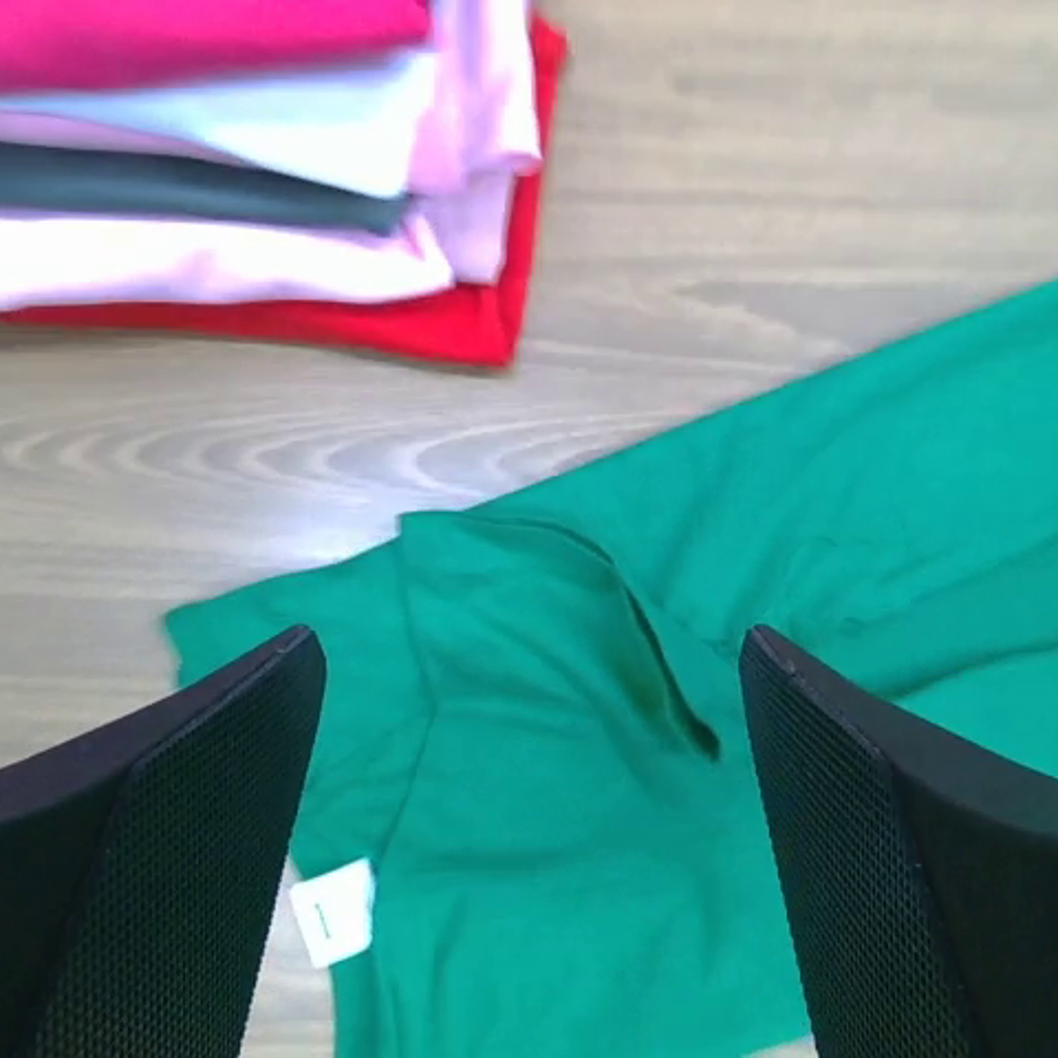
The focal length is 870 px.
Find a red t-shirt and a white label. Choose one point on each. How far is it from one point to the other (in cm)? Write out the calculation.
Red t-shirt: at (446, 327), depth ≈ 33.1 cm
White label: at (331, 911), depth ≈ 32.1 cm
Difference across the image ≈ 22.4 cm
Depth difference = 33.1 − 32.1 = 1.0 cm
Distance = √(difference across the image² + depth difference²) = √(22.4² + 1.0²) = 22.4 cm
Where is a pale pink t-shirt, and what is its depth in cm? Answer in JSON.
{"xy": [139, 261], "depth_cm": 29.3}
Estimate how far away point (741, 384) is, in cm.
35.5
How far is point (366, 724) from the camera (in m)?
0.324
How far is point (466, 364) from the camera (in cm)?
35.1
